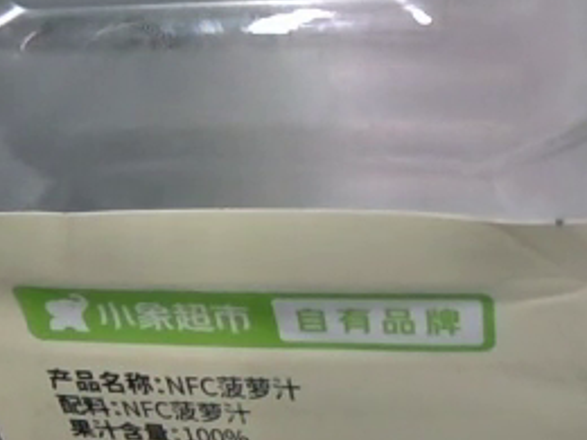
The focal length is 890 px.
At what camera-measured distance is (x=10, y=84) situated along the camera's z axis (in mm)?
328

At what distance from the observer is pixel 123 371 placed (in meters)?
0.07

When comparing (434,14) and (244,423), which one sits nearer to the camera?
(244,423)

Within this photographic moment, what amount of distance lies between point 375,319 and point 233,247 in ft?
0.04

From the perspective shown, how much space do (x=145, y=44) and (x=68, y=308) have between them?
10.02 inches

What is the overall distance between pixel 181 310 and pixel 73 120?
10.41 inches

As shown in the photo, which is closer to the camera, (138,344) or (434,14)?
(138,344)

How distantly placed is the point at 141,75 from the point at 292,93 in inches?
2.15

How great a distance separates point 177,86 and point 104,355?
245 millimetres

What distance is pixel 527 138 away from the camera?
0.884ft

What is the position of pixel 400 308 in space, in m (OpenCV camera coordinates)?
(0.008, 0.006, 0.063)

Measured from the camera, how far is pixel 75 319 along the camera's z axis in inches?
2.81

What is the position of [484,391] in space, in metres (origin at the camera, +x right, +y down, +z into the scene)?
(0.014, 0.013, 0.066)

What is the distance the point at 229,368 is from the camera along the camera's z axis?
70mm

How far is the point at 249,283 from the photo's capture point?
0.07 meters

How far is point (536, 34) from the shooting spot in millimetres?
269

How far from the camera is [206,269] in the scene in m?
0.07

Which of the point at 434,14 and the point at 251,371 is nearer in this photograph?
the point at 251,371

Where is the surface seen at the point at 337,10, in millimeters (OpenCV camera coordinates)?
(15, -69, 293)

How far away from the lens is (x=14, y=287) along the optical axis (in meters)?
0.07
